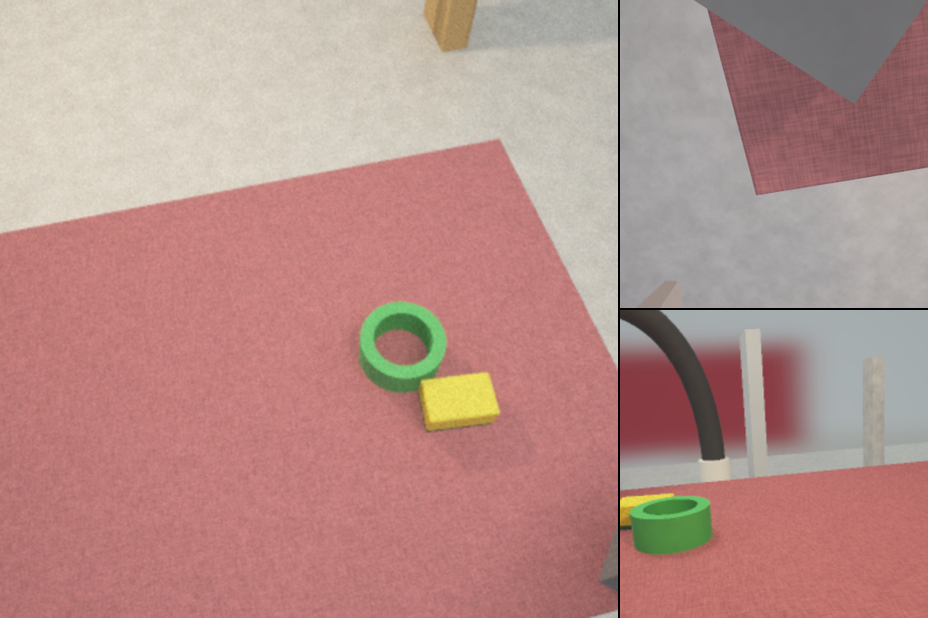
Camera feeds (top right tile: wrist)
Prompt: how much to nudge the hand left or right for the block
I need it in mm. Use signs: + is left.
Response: 16

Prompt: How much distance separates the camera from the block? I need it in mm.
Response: 126

